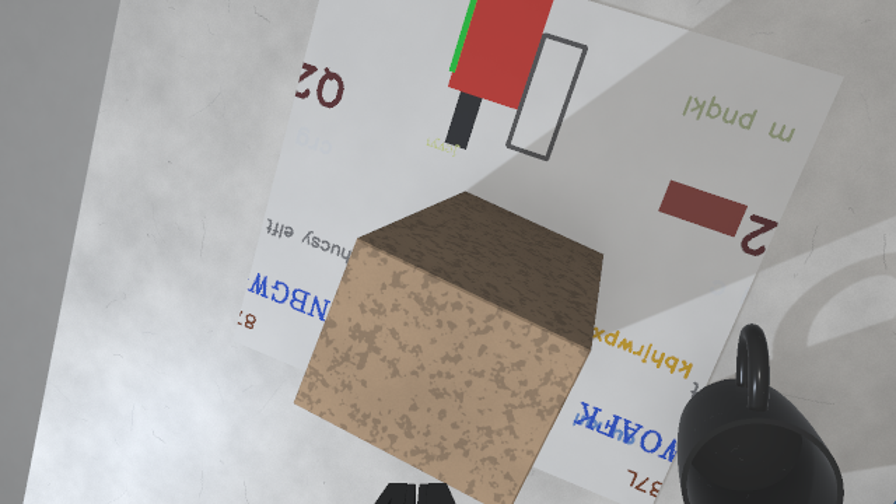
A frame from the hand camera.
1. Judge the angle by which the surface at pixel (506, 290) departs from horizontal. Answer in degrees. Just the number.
90
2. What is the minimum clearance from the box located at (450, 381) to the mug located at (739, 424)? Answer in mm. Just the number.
80
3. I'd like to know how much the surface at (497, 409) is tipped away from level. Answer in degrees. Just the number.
0
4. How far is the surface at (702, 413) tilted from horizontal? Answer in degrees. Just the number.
88
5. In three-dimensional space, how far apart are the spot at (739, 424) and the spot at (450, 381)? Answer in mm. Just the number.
180
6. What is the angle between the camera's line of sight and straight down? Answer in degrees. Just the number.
17
